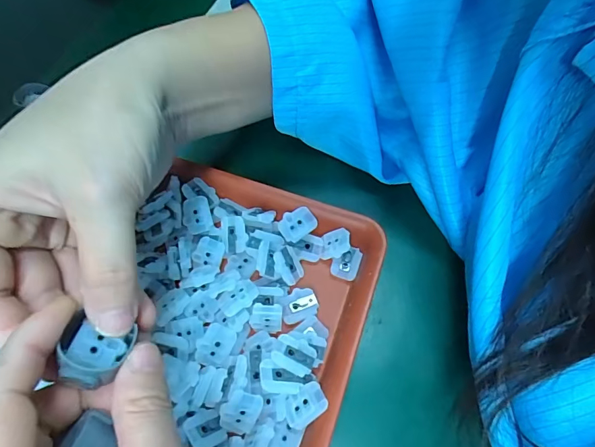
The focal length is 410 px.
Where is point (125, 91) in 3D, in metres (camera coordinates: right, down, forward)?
(-0.066, -0.050, 0.156)

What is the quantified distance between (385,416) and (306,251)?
0.099m

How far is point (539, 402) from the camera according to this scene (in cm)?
17.3

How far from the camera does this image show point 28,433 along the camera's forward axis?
0.116 m

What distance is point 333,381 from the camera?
0.202 m

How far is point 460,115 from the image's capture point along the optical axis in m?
0.236

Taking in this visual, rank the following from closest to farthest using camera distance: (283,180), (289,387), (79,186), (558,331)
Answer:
(79,186), (558,331), (289,387), (283,180)

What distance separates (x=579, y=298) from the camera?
16.2cm

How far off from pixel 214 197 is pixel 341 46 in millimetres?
117

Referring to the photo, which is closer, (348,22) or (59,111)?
(59,111)

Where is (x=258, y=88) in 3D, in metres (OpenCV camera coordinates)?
(-0.021, -0.073, 0.220)

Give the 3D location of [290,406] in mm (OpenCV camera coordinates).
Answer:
(-3, 89, 198)

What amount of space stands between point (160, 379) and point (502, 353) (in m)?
0.143

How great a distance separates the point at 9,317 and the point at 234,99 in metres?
0.137

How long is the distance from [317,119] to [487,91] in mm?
94

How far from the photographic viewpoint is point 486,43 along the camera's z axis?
0.211 metres

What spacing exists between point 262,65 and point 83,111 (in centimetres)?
9.9

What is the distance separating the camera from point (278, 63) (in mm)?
217

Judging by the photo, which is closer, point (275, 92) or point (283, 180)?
point (275, 92)

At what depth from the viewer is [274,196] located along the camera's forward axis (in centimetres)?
25.4

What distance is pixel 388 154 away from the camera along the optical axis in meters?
0.269

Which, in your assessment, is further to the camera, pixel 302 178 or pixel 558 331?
pixel 302 178

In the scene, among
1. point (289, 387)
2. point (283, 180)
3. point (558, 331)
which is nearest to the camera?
point (558, 331)
